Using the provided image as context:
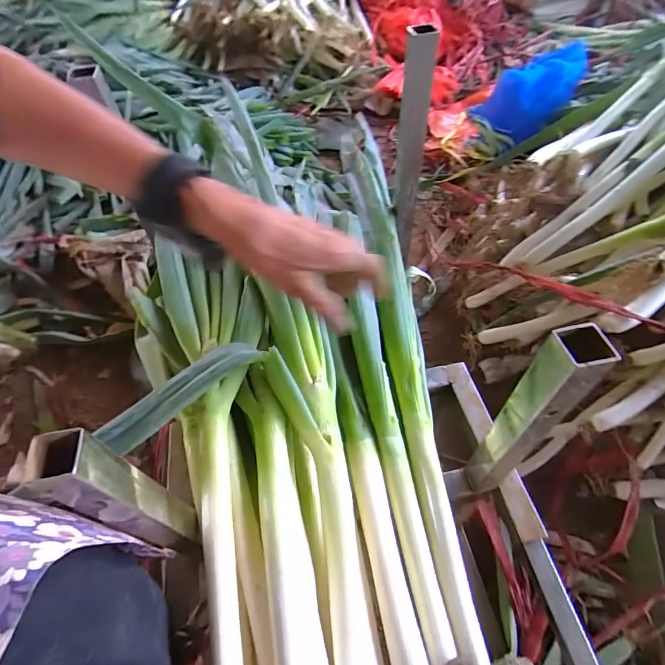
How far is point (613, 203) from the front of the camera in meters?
0.616

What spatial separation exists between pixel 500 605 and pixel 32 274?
979mm

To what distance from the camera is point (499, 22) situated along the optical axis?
1212mm

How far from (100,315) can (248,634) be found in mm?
668

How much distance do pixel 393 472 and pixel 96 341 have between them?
608 mm

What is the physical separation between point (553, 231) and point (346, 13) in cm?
113.4

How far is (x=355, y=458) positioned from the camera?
37.9 centimetres

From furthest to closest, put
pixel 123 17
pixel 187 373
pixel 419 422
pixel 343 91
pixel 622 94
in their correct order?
pixel 123 17 → pixel 343 91 → pixel 622 94 → pixel 419 422 → pixel 187 373

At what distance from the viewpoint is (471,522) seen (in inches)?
20.36

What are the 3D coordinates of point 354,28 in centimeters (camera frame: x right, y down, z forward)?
(6.9, -93.8, 125.8)

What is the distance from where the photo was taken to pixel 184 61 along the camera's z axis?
132.1 centimetres

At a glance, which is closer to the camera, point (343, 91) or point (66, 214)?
point (66, 214)

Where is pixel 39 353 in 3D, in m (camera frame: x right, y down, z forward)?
(-0.524, 0.038, 0.732)

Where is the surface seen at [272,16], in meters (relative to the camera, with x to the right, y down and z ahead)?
(-0.186, -0.983, 1.271)

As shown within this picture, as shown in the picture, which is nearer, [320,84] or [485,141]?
[485,141]

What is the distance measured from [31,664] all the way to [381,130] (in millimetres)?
1205

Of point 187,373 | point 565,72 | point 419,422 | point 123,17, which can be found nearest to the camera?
point 187,373

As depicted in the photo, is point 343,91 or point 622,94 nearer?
point 622,94

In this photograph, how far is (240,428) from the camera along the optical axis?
1.184 feet

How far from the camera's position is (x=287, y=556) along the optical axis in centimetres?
31.8

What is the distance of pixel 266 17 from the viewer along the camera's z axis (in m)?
1.271

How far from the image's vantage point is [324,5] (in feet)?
4.330

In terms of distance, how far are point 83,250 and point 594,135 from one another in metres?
0.941
